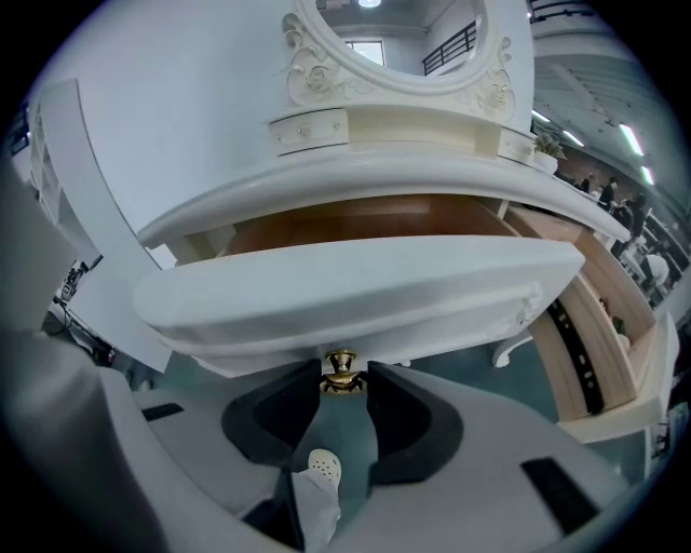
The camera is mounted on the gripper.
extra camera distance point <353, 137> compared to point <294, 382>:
23.4 centimetres
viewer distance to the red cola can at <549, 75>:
not in the image
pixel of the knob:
<340, 365>
